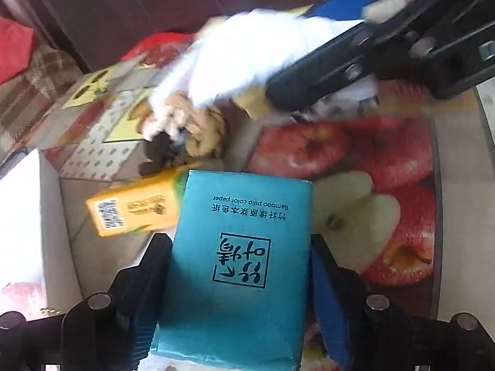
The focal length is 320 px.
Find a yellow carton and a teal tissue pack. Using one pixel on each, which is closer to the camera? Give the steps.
Yellow carton: pixel (144, 205), depth ≈ 15.4 cm
Teal tissue pack: pixel (233, 310), depth ≈ 9.1 cm
Depths: 9.1 < 15.4
Answer: teal tissue pack
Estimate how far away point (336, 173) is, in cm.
16.9
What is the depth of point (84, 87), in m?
0.539
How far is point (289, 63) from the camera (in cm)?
12.2
